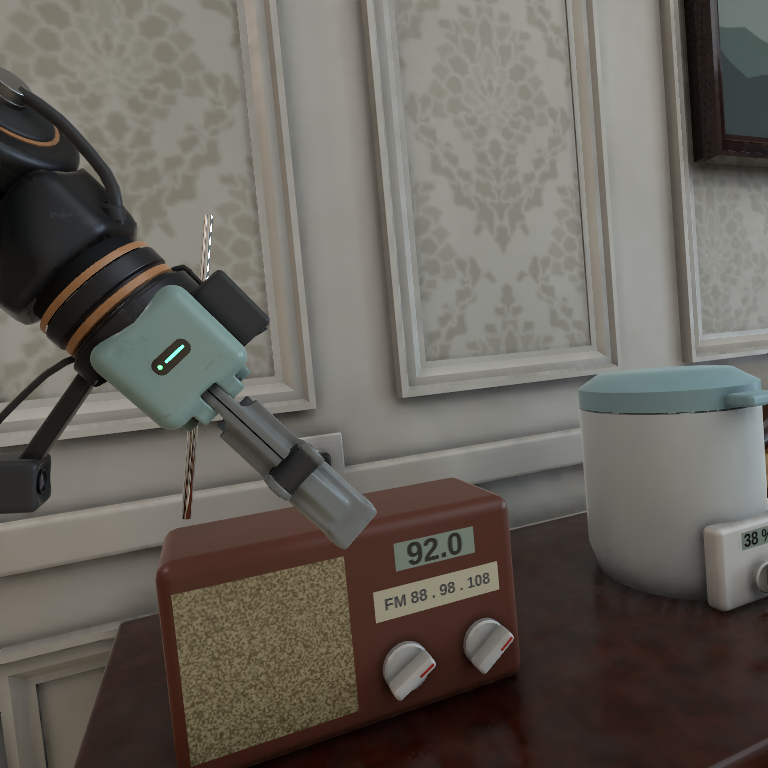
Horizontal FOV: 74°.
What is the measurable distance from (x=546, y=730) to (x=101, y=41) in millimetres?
863

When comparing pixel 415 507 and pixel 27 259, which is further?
pixel 415 507

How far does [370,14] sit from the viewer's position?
72.3cm

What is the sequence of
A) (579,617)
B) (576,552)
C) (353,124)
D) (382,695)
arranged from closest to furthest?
(382,695), (579,617), (576,552), (353,124)

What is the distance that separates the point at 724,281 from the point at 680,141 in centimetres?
28.4

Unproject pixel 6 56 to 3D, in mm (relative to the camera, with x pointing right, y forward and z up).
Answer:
(-442, 591, 383)

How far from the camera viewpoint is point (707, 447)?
20.23 inches

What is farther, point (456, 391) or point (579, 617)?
point (456, 391)

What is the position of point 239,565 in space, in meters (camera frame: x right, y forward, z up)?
(-0.101, 0.354, -0.127)

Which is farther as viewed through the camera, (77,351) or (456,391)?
(456,391)

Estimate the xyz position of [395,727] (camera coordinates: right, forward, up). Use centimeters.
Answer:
(0.9, 39.1, -26.6)

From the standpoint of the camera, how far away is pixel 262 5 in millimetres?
679

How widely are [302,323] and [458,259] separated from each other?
276mm

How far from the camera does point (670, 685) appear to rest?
16.09 inches

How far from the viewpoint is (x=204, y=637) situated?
0.346 meters

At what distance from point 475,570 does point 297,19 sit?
753 mm

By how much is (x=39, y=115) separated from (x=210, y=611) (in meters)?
0.303

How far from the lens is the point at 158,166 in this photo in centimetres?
64.8

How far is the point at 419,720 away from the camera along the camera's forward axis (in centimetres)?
39.6

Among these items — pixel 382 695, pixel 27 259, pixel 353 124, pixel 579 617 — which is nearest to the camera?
pixel 27 259

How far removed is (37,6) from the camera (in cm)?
60.1

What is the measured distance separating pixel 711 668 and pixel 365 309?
1.854ft

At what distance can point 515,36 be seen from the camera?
0.828 meters
